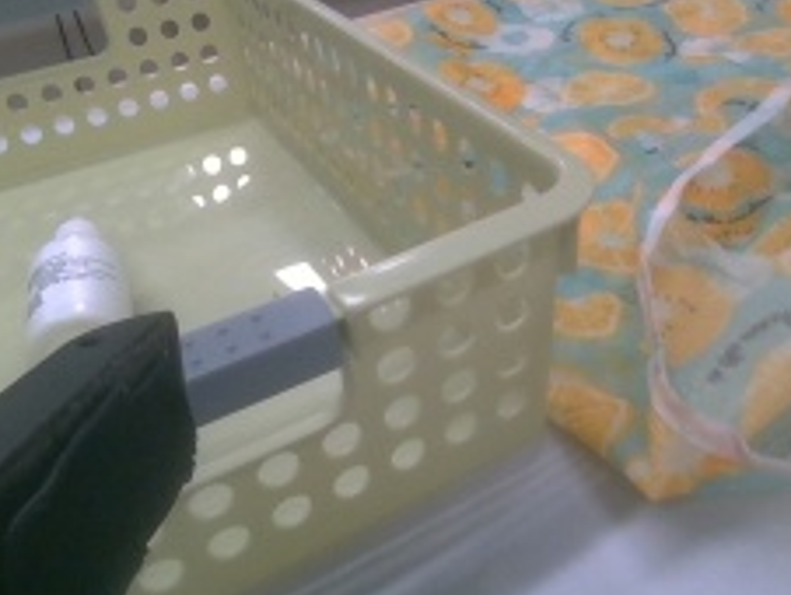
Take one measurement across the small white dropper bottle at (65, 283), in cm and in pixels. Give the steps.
Actual span ~ 3.0 cm
Endpoints: (30, 300), (118, 258)
Span in pixels = sqrt((118 - 30)**2 + (300 - 258)**2) = 98 px
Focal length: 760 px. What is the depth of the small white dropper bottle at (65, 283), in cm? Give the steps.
Distance from the camera = focal length * actual span / span in pixels = 760 * 3.0 / 98 = 23.3 cm
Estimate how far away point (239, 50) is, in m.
0.371
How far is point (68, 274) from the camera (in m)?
0.236
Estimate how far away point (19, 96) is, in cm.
34.0
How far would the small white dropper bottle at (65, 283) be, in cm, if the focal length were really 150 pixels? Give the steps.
Distance from the camera = focal length * actual span / span in pixels = 150 * 3.0 / 98 = 4.6 cm
